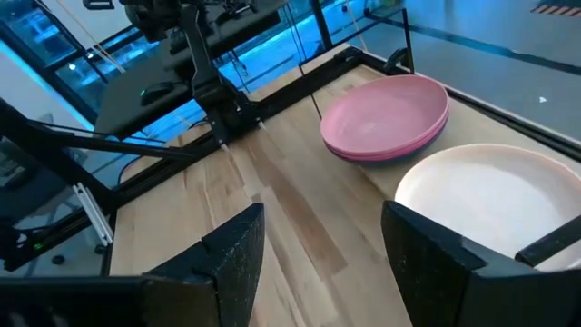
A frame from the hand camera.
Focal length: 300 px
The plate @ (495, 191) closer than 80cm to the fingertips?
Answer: Yes.
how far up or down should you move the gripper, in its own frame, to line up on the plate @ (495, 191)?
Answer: Down 9.7cm.
